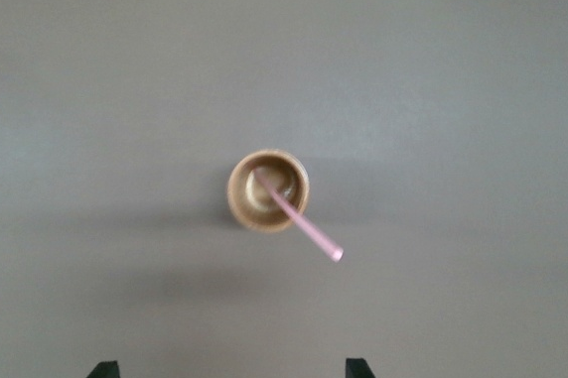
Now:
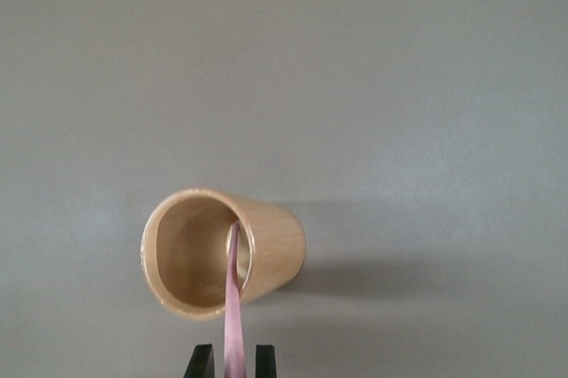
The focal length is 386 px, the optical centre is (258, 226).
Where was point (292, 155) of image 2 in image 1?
[299, 122]
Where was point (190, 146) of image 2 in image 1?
[219, 106]
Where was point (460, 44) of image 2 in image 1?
[415, 62]
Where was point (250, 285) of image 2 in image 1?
[300, 210]
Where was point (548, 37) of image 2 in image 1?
[463, 68]
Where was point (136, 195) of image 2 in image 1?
[169, 141]
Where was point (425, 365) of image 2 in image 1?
[373, 264]
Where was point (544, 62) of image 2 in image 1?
[459, 83]
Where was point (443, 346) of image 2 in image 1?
[385, 252]
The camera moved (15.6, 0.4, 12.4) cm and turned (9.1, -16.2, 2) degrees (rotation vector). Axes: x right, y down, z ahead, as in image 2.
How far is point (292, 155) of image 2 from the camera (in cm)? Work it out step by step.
Match in image 1: (299, 122)
Lens distortion: small
Without the rotation = (299, 122) rotated by (-9.1, 16.2, -2) degrees = (410, 178)
Parallax in x = 410 - 292 = 118 px
Pixels from centre = 410 - 258 = 152 px
Depth = (focal length × move right - pixels from centre × move ahead) / parallax = (386 × 15.6 - 152 × 12.4) / 118 = (6021.6 - 1884.8) / 118 = 4136.8 / 118 = 35.1 cm
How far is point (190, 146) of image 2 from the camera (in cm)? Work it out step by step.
Match in image 1: (219, 106)
Lens distortion: small
Without the rotation = (219, 106) rotated by (-9.1, 16.2, -2) degrees = (326, 170)
Parallax in x = 326 - 190 = 136 px
Pixels from centre = 326 - 258 = 68 px
Depth = (focal length × move right - pixels from centre × move ahead) / parallax = (386 × 15.6 - 68 × 12.4) / 136 = (6021.6 - 843.2) / 136 = 5178.4 / 136 = 38.1 cm
